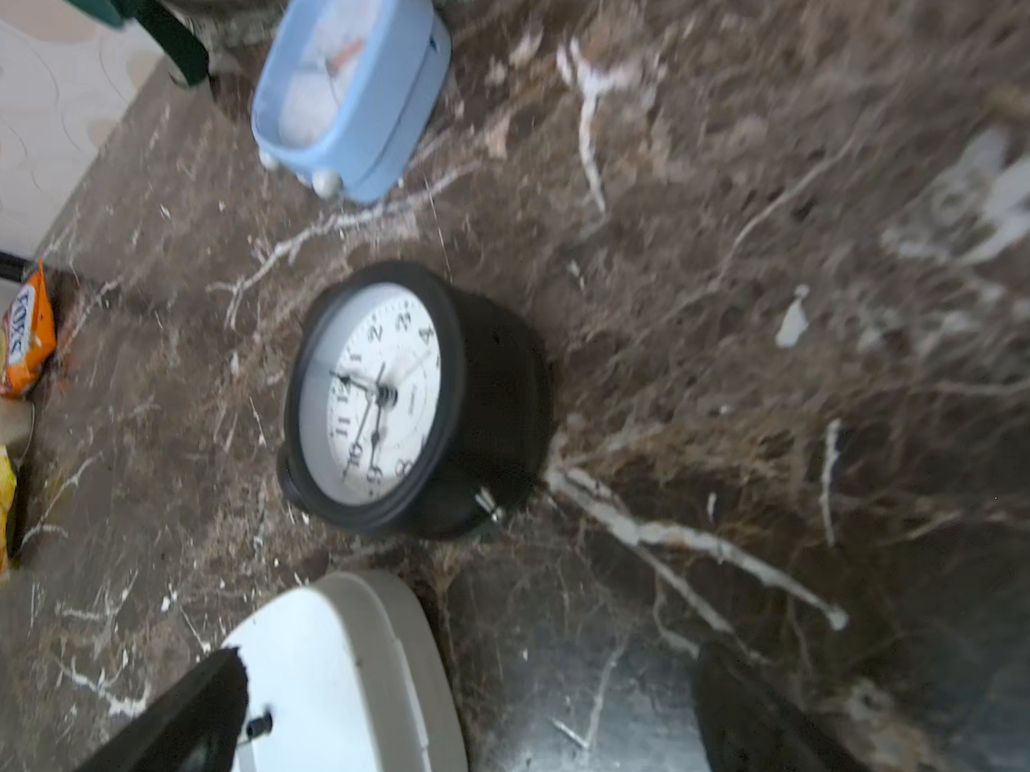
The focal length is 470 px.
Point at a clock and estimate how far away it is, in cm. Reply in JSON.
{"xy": [384, 454], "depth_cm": 14.7}
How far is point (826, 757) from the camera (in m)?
0.064
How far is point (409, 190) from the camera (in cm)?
21.7
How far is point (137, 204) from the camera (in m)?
0.436
